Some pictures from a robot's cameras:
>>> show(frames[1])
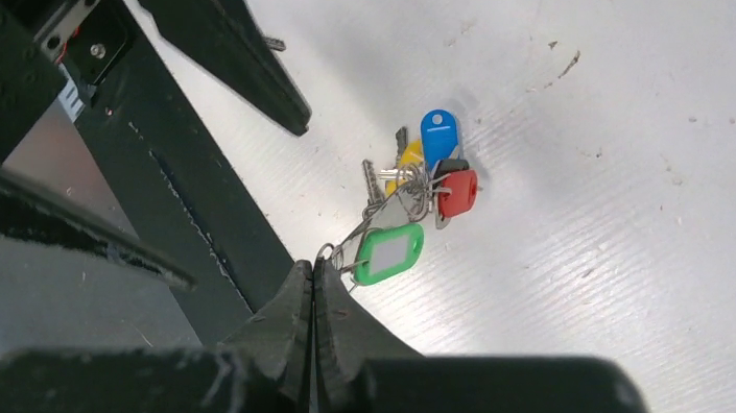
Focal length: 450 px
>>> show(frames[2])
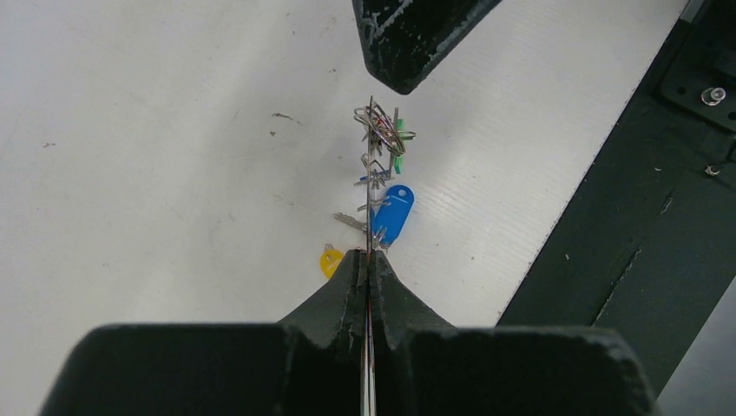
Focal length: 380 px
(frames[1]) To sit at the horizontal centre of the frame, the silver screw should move right.
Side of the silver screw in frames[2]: right.
